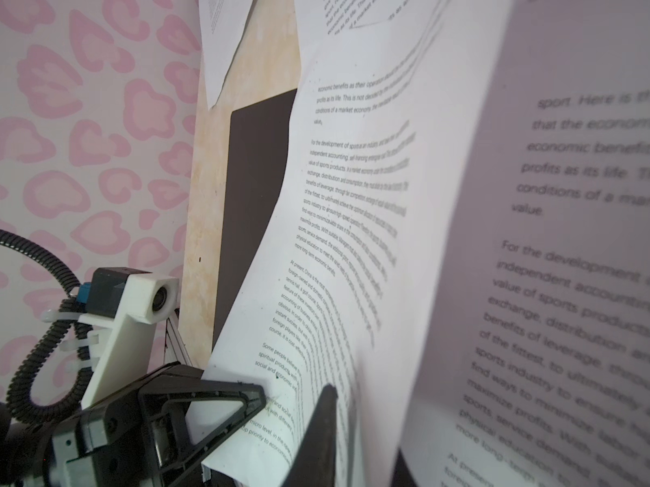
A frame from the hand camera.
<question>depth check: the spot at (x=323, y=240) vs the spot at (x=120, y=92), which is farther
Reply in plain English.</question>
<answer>I think the spot at (x=120, y=92).</answer>
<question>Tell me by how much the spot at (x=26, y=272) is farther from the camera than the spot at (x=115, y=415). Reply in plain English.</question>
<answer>29.3 cm, approximately.</answer>
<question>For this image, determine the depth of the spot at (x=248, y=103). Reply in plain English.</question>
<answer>About 29.0 cm from the camera.</answer>
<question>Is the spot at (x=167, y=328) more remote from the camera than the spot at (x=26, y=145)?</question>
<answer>yes</answer>
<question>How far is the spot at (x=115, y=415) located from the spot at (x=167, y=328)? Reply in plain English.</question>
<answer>47.2 cm</answer>
